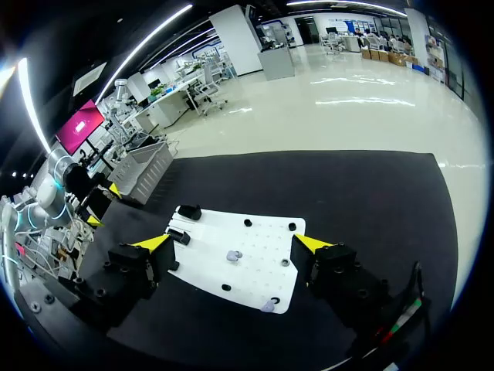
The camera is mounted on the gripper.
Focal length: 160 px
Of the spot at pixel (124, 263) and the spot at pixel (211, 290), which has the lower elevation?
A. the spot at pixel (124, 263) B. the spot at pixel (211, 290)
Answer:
B. the spot at pixel (211, 290)
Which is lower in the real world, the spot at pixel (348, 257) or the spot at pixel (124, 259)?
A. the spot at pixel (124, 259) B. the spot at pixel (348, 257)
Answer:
B. the spot at pixel (348, 257)
